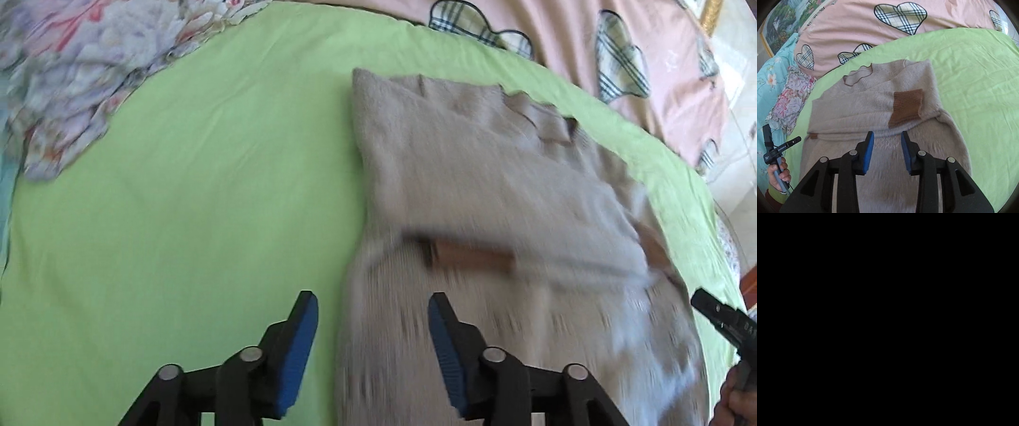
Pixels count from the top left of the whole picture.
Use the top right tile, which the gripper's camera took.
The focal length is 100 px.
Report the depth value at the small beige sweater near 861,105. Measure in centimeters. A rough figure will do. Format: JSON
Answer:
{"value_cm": 24}
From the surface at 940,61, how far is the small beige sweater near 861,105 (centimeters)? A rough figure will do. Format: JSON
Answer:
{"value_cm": 24}
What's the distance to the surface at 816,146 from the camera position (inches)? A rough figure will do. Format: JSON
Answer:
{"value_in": 9}
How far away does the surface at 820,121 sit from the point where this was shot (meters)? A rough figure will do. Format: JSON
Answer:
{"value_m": 0.28}
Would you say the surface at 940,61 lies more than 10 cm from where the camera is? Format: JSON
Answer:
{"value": true}
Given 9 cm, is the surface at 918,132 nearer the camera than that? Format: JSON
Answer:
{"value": false}
